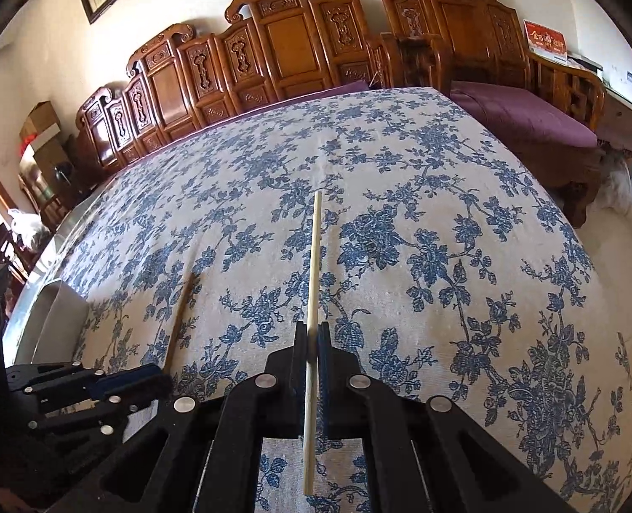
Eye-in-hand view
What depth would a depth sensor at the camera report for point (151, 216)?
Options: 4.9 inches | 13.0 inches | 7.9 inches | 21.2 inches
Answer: 13.0 inches
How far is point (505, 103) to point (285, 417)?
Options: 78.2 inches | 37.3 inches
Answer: 37.3 inches
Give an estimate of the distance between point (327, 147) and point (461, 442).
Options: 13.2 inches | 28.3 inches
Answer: 13.2 inches
